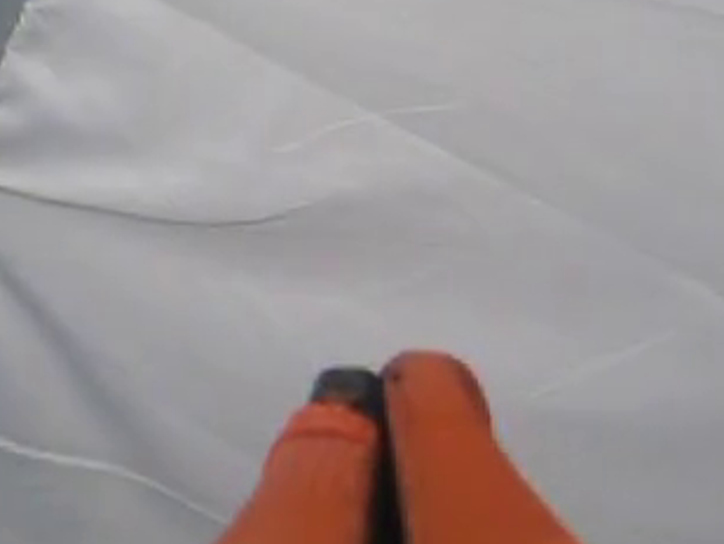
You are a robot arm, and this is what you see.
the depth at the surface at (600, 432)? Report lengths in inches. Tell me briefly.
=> The camera is 24.2 inches from the surface at (600, 432).
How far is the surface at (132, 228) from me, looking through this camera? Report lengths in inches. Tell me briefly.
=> Depth: 25.3 inches.
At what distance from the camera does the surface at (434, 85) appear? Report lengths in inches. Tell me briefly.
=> It's 24.3 inches away.
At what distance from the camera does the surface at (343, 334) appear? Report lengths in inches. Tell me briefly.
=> Maybe 24.7 inches.
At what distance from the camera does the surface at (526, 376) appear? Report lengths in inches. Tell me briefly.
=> Estimated at 24.3 inches.
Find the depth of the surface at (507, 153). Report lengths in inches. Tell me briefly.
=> It's roughly 24.2 inches from the lens.
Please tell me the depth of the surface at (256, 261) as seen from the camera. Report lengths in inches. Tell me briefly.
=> 24.9 inches.
